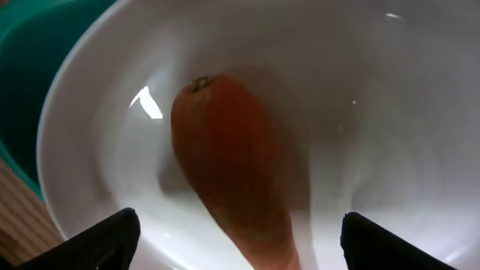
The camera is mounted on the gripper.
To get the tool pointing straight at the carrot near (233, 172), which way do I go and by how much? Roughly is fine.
0 cm to the left, then 2 cm up
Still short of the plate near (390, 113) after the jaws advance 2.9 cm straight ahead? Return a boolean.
false
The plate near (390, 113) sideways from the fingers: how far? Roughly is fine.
6 cm to the right
